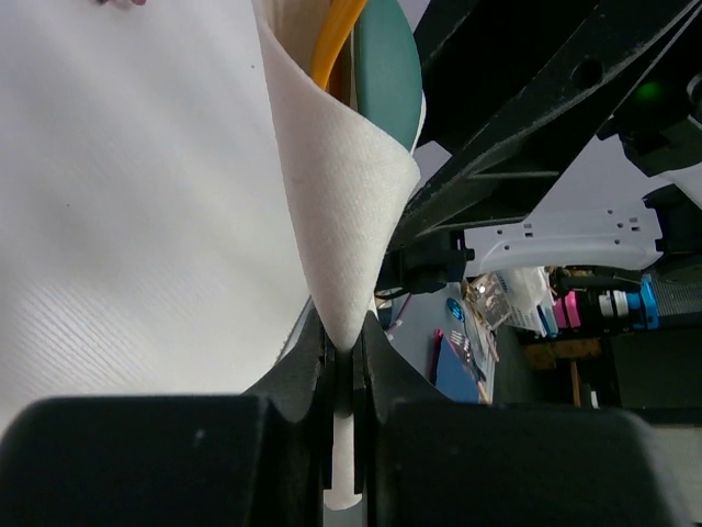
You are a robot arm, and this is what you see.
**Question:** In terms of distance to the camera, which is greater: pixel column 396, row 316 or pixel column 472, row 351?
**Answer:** pixel column 472, row 351

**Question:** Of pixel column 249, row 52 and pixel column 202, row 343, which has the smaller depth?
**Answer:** pixel column 202, row 343

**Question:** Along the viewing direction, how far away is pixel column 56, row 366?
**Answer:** approximately 0.249 m

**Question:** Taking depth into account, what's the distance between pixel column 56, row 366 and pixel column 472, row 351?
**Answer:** approximately 0.759 m

